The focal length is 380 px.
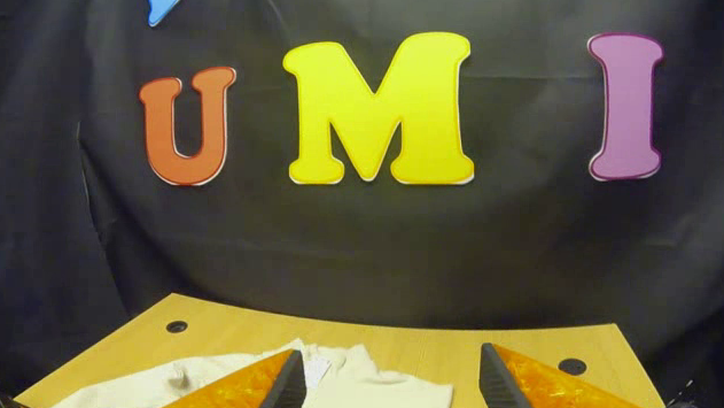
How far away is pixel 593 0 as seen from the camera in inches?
19.79

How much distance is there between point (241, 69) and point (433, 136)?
0.449 metres

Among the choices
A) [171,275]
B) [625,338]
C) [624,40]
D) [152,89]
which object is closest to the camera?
[624,40]

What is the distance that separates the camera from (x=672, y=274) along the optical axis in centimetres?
58.0

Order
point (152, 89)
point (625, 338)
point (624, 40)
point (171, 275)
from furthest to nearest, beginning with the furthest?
point (171, 275), point (152, 89), point (625, 338), point (624, 40)

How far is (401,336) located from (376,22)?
73.3cm

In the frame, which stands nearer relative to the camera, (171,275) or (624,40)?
(624,40)

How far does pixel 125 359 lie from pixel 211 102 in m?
0.675

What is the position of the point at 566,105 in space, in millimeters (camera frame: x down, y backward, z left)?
(-201, -565, -362)

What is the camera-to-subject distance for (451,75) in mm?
617

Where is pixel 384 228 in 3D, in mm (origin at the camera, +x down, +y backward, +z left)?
(54, -728, -45)

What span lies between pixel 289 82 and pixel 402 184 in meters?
0.331

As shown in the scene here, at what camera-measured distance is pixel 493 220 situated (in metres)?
0.662

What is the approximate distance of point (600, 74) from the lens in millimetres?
529

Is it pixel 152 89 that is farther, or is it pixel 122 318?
pixel 122 318

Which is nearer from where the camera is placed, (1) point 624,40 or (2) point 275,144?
(1) point 624,40

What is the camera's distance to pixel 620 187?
57.5 cm

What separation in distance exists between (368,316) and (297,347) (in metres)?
0.186

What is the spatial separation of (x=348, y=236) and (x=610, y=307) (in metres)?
0.611

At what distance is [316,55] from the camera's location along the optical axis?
68.1cm

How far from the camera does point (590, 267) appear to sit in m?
0.638

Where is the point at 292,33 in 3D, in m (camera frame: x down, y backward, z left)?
(-0.401, -0.690, 0.154)

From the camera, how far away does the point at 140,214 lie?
0.896 metres
